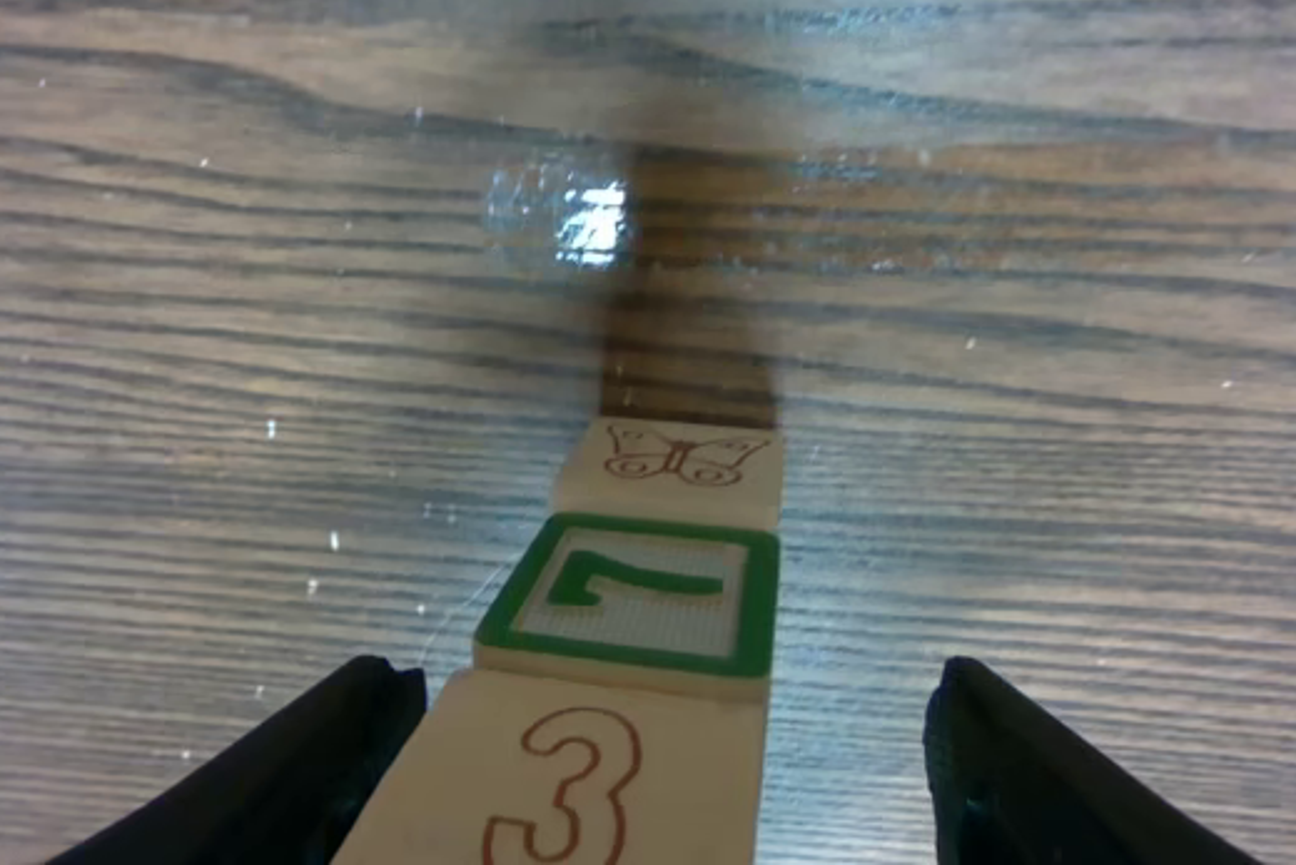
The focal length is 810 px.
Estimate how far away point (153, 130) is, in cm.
12.2
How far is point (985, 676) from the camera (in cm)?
8.5
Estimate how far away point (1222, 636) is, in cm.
14.2
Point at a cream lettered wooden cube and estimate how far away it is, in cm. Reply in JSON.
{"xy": [569, 774], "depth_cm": 7.0}
